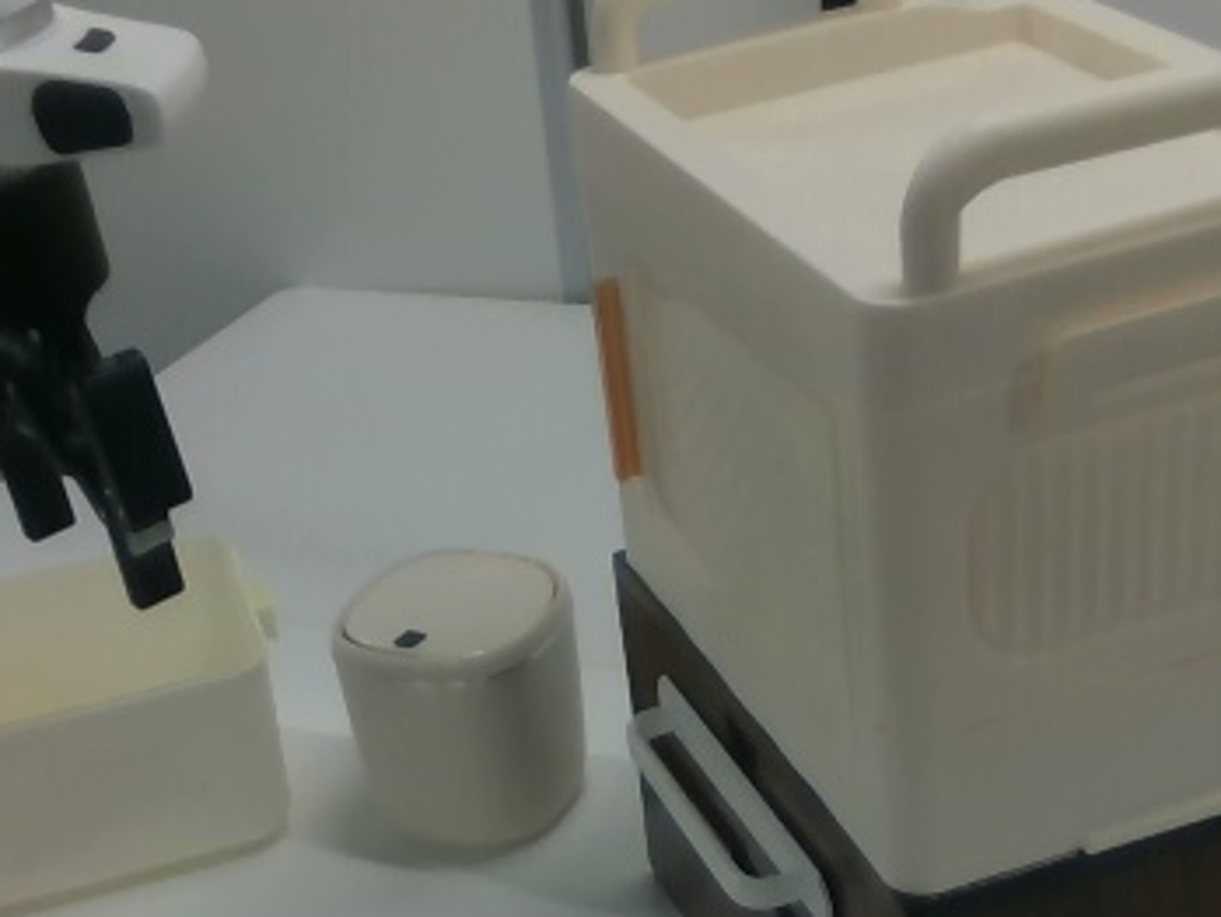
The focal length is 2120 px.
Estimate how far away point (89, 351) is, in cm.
77.3
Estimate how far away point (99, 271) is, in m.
0.774
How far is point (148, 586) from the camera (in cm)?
80.4
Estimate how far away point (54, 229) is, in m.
0.751
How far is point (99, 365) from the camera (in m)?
0.750
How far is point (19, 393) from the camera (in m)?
0.781
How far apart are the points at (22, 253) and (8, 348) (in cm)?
5.1
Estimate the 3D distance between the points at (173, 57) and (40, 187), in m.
0.066
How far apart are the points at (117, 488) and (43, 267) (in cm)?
8.1
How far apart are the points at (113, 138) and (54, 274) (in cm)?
6.1
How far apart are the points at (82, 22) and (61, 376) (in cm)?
12.2
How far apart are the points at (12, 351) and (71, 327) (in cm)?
3.4
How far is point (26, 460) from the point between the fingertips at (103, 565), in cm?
5.6
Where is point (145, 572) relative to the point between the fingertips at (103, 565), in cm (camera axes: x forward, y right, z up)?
-5.1, 2.6, -0.8
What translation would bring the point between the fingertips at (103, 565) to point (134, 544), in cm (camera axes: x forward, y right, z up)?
-5.7, 2.4, 0.2
